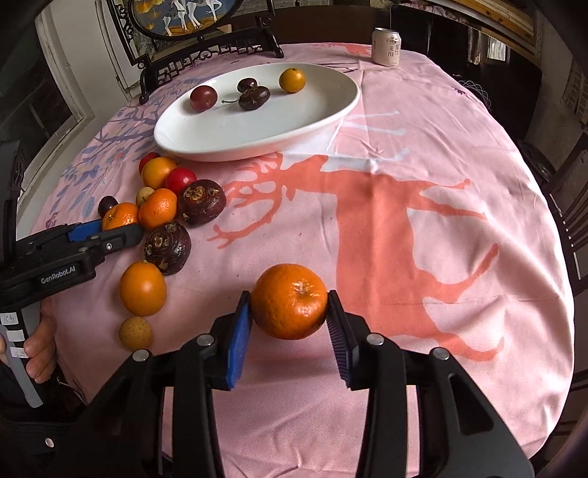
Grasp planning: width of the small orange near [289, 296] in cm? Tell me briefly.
Just about 3.6cm.

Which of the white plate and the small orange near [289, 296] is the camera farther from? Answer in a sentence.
The white plate is farther.

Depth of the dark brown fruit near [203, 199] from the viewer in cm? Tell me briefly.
Maybe 16.3cm.

